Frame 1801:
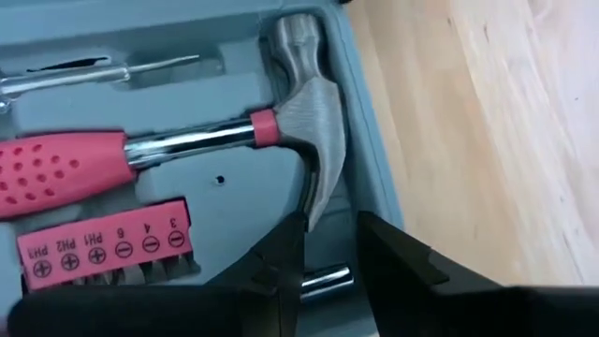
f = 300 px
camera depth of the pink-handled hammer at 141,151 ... 10 cm.
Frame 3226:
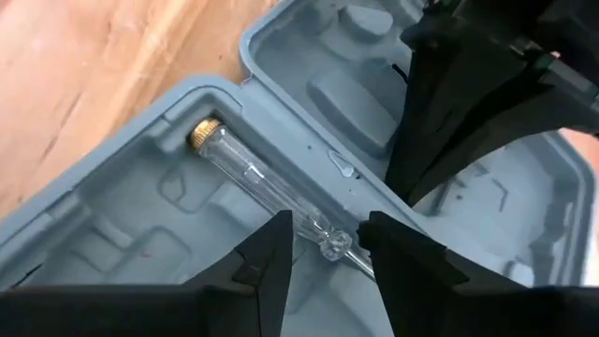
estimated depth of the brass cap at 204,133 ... 11 cm.
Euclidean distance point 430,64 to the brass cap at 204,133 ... 9 cm.
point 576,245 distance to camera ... 16 cm.
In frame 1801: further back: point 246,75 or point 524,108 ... Point 524,108.
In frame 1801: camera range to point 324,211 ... 11 cm.
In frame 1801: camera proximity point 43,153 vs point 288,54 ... Point 43,153.
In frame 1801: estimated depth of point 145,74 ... 11 cm.
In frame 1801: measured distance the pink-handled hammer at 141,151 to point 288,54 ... 6 cm.
